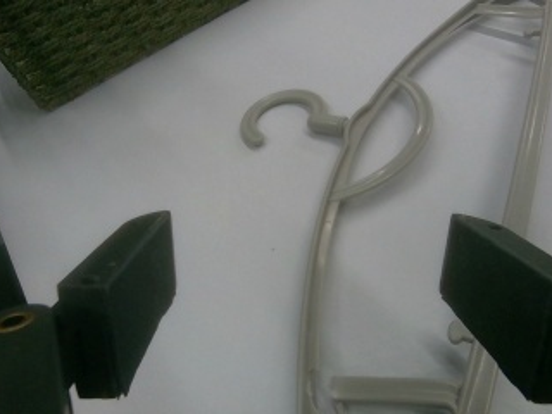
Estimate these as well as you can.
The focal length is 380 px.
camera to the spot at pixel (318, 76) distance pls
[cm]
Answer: The spot at pixel (318, 76) sits about 30.6 cm away.
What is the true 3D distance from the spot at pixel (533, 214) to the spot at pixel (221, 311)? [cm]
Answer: It comes to 17.4 cm.
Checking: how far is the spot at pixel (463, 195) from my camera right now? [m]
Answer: That's 0.214 m.
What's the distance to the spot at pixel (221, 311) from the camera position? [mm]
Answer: About 199 mm from the camera.
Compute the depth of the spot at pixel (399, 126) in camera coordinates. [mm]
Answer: It's about 255 mm away.
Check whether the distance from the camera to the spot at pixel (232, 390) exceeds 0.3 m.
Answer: No.
